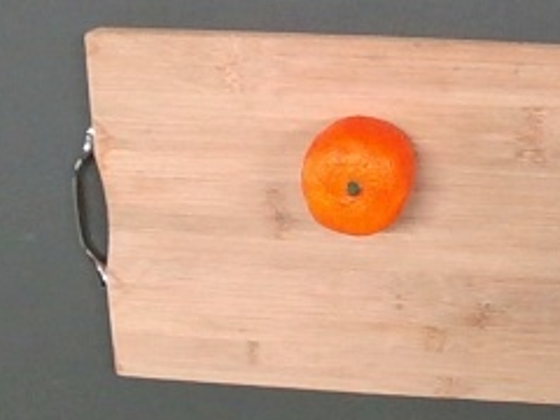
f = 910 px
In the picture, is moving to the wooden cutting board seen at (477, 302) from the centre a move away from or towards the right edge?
Towards
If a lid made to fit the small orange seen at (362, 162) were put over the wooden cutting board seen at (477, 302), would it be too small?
Yes
